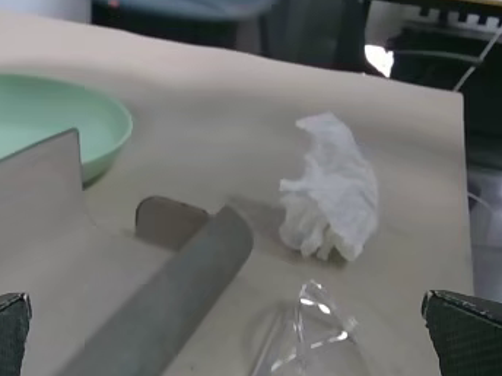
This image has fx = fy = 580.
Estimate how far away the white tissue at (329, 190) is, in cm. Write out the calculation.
Actual size ≈ 6.9 cm
Endpoints: (329, 114), (329, 255)
Apparent size = 255 − 114 = 141 px
Distance from the camera = focal length × actual size / apparent size = 580 × 6.9 / 141 = 28.4 cm
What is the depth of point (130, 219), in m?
0.294
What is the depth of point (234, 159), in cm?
37.3
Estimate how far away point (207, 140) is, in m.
0.398
